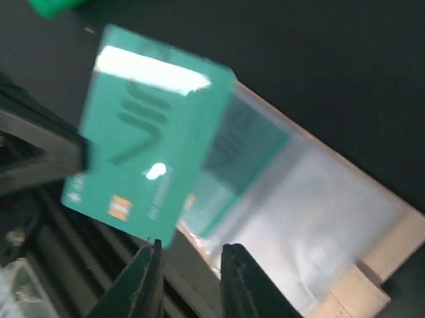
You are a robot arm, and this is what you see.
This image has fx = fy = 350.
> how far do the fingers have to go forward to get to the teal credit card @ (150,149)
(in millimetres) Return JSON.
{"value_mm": 59}
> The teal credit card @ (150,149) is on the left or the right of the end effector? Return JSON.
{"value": "left"}
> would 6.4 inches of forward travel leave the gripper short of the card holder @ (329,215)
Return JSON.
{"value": false}
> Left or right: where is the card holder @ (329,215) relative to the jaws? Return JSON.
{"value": "right"}
